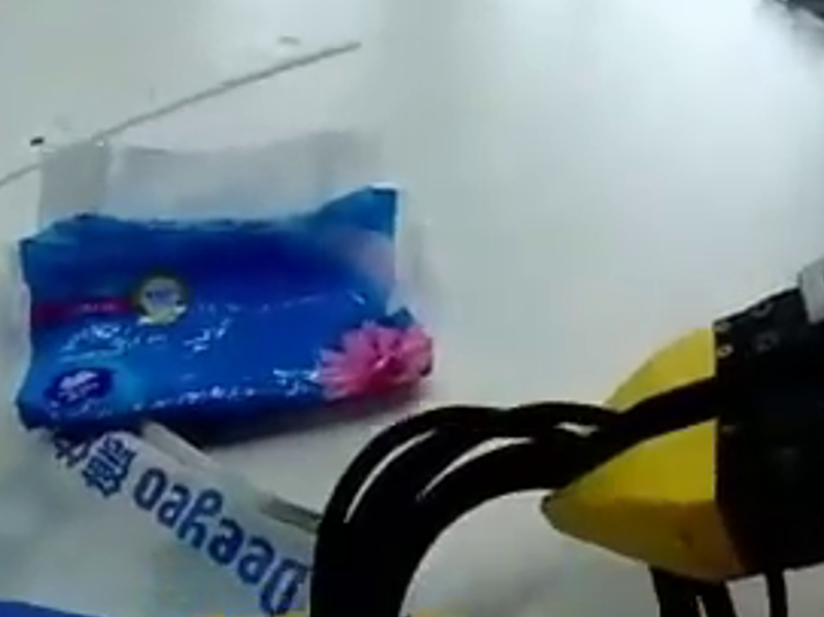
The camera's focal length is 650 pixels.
Query: Give the true size of the blue pack along its longest axis. In cm, please. Number only.
Result: 12.3
Query: How far is the blue pack from me, looking through this camera, in cm? Number only.
Result: 20.9
